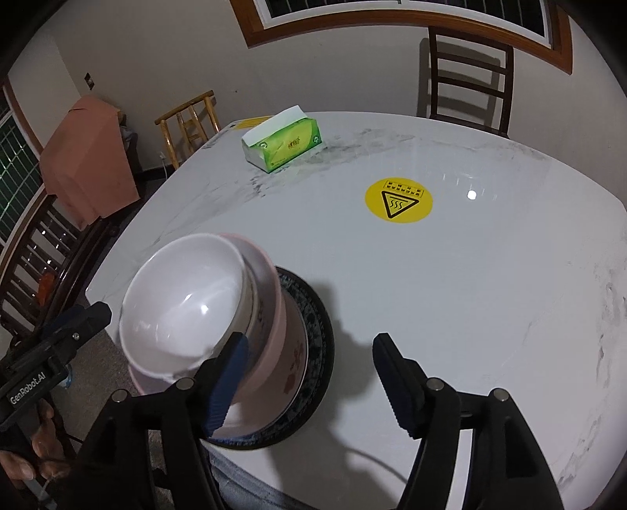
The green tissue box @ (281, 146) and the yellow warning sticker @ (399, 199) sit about 22.9 cm from each other.
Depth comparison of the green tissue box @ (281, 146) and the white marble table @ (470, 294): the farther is the green tissue box.
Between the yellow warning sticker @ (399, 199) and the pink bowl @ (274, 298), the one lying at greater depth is the yellow warning sticker.
